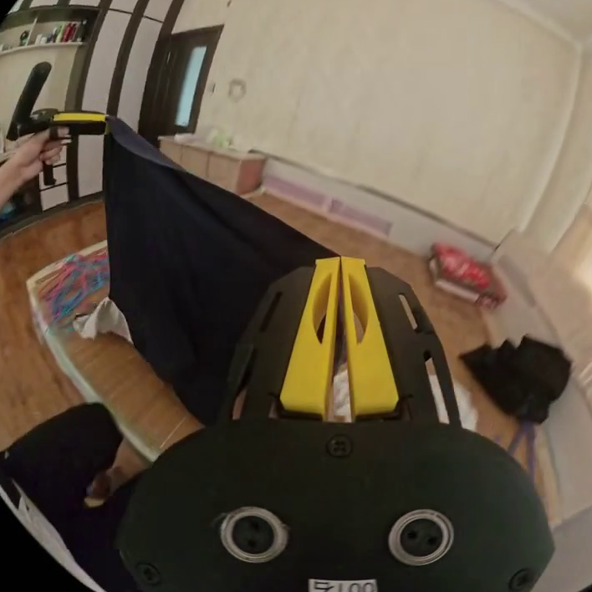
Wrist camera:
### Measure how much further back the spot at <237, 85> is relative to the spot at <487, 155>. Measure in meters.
0.51 m.

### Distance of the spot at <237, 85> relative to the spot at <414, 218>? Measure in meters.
2.12 m.

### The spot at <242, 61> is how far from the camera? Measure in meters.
1.51 m.

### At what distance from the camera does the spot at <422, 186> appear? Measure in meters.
1.52 m.

